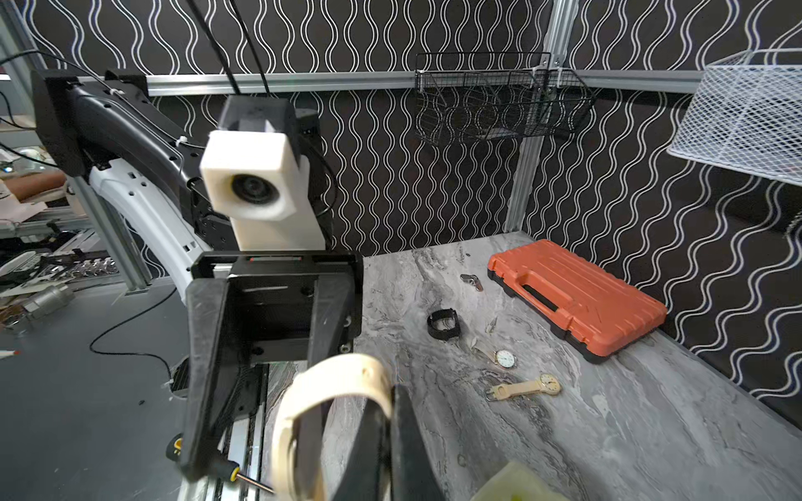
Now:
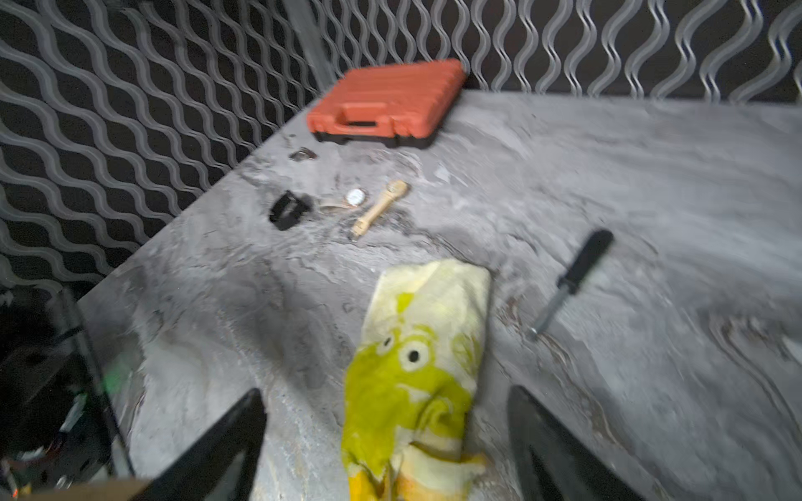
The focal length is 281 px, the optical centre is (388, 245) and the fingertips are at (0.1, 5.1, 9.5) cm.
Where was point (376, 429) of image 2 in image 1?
out of view
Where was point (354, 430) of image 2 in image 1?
out of view
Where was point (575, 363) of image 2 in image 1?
out of view
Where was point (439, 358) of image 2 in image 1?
out of view
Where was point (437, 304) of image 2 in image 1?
out of view
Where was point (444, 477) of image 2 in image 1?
out of view
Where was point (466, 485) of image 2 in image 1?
out of view
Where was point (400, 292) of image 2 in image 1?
[518, 495]
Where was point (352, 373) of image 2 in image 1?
out of view
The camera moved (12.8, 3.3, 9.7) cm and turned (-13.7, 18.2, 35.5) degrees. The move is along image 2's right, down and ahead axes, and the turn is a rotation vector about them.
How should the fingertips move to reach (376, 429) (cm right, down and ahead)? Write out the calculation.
In image 1: out of view, so can't triangulate
Depth by eye ≈ 20.9 cm
Right of the camera ≈ -0.9 cm
Down from the camera ≈ 12.8 cm
Offset = (right, down, depth) − fingertips = (-0.9, 12.8, 20.9) − (0.1, 5.1, 9.5) = (-1.0, 7.7, 11.4) cm
Is that point where the fingertips would close? no
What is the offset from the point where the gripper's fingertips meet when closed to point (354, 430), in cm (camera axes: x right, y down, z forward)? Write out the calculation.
In image 1: out of view, so can't triangulate
Depth by eye ≈ 21.9 cm
Right of the camera ≈ -2.7 cm
Down from the camera ≈ 13.5 cm
Offset = (right, down, depth) − fingertips = (-2.7, 13.5, 21.9) − (0.1, 5.1, 9.5) = (-2.8, 8.4, 12.4) cm
Is that point where the fingertips would close? no
